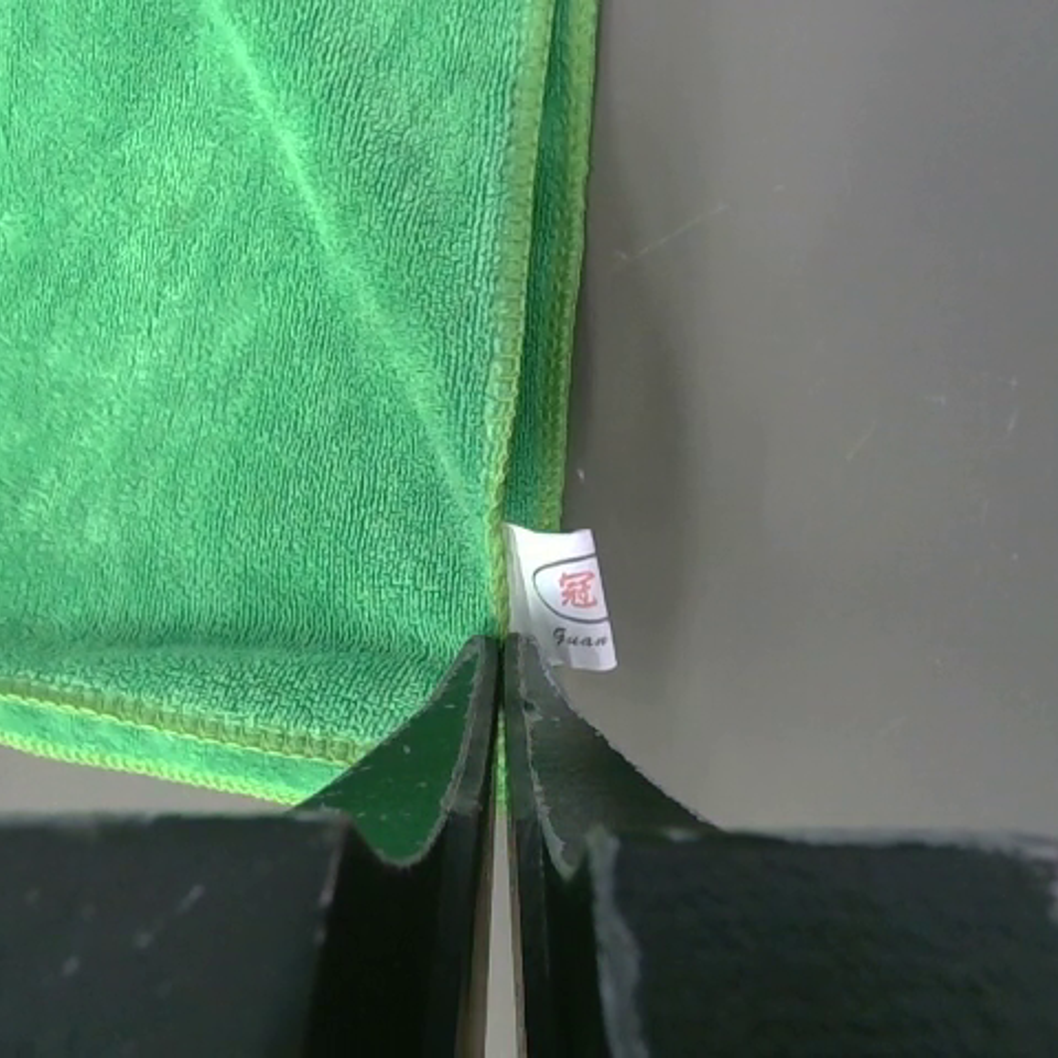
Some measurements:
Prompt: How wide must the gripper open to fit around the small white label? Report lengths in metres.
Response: Approximately 0.018 meters

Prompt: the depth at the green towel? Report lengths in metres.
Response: Approximately 0.185 meters

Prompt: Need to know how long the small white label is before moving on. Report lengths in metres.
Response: Approximately 0.027 meters

